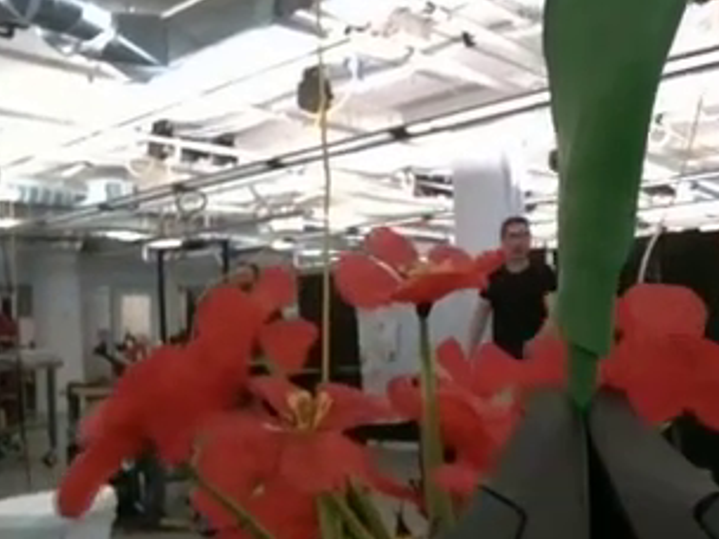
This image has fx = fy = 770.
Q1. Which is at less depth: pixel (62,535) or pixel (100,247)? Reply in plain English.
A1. Pixel (62,535) is the nearer one.

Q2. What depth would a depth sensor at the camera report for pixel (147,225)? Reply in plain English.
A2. The depth is 5.33 metres.

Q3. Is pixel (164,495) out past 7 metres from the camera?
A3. nope

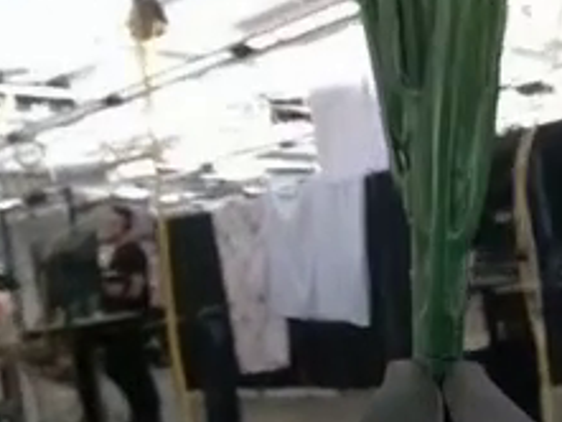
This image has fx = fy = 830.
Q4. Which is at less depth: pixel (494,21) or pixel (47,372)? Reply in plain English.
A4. Pixel (494,21) is the nearer one.

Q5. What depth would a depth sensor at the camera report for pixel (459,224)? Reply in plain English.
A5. The depth is 0.11 metres.

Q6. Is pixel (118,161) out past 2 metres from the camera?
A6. yep

